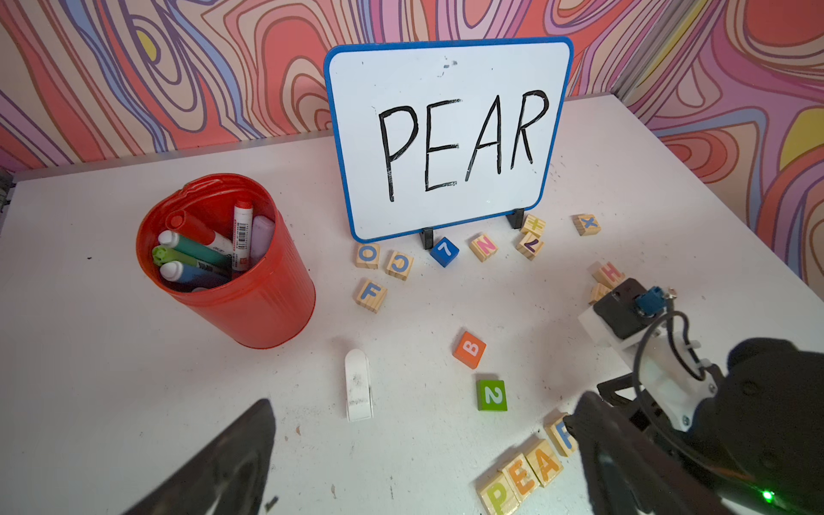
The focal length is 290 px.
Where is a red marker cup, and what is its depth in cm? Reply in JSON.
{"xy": [249, 286], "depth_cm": 22.1}
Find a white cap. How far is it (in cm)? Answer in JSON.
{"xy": [357, 385], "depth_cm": 29.1}
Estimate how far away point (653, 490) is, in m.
0.064
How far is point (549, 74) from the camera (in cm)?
36.0
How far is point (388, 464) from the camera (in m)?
0.294
